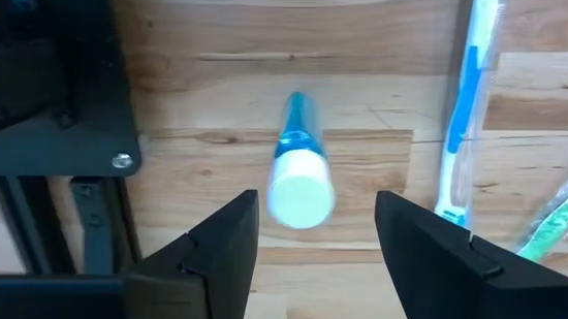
In the tool frame, the toothbrush at (553, 229) is offset from the fingertips by 16.4 centimetres right, 6.8 centimetres down and 8.8 centimetres forward.
Relative to where the jaws point in the wrist view, the white cap is 0.2 centimetres up.
The left/right displacement of the white cap relative to the tool tip is 0.5 centimetres left.
To be level with the white cap, the gripper must still advance 0.7 centimetres.
